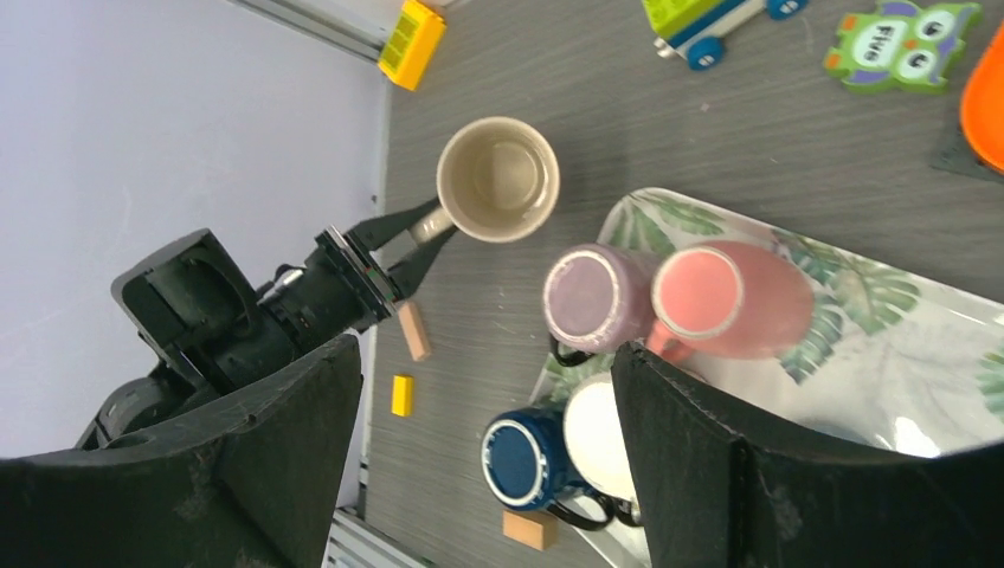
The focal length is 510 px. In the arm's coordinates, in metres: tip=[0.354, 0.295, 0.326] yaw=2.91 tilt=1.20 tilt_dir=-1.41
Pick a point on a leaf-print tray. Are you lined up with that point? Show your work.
Leaf-print tray: pixel (890, 378)
Where the gripper would land if it went straight down: (786, 364)
Error right in the picture ~ 0.060 m
Error up in the picture ~ -0.009 m
Picture right, in the arm's axes = (cos(yaw), sin(yaw)) = (cos(2.91), sin(2.91)) = (-0.973, 0.230)
Picture up, in the arm's axes = (-sin(yaw), cos(yaw)) = (-0.230, -0.973)
Move = error right * picture right + error up * picture up = 0.060 * (-0.973, 0.230) + (-0.009) * (-0.230, -0.973) = (-0.056, 0.023) m
Goal = tip + move = (0.354, 0.295) + (-0.056, 0.023) = (0.298, 0.318) m
Length of the move = sqrt((-0.056)**2 + 0.023**2) = 0.061 m
Lined up (within 0.02 m)? 0.061 >= 0.02, so no
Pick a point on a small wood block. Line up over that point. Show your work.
Small wood block: pixel (528, 527)
Where the gripper would land if it went straight down: (786, 364)
Error right in the picture ~ -0.235 m
Error up in the picture ~ -0.153 m
Picture right, in the arm's axes = (cos(yaw), sin(yaw)) = (cos(2.91), sin(2.91)) = (-0.973, 0.230)
Picture up, in the arm's axes = (-sin(yaw), cos(yaw)) = (-0.230, -0.973)
Move = error right * picture right + error up * picture up = -0.235 * (-0.973, 0.230) + (-0.153) * (-0.230, -0.973) = (0.264, 0.095) m
Goal = tip + move = (0.354, 0.295) + (0.264, 0.095) = (0.618, 0.390) m
Length of the move = sqrt(0.264**2 + 0.095**2) = 0.281 m
Lined up already (within 0.02 m)? 0.281 >= 0.02, so no
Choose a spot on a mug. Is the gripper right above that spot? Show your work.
Mug: pixel (729, 292)
Where the gripper would land if it went straight down: (786, 364)
Error right in the picture ~ 0.001 m
Error up in the picture ~ 0.040 m
Picture right, in the arm's axes = (cos(yaw), sin(yaw)) = (cos(2.91), sin(2.91)) = (-0.973, 0.230)
Picture up, in the arm's axes = (-sin(yaw), cos(yaw)) = (-0.230, -0.973)
Move = error right * picture right + error up * picture up = 0.001 * (-0.973, 0.230) + 0.040 * (-0.230, -0.973) = (-0.010, -0.039) m
Goal = tip + move = (0.354, 0.295) + (-0.010, -0.039) = (0.344, 0.256) m
Length of the move = sqrt((-0.010)**2 + (-0.039)**2) = 0.040 m
Lined up (within 0.02 m)? 0.040 >= 0.02, so no
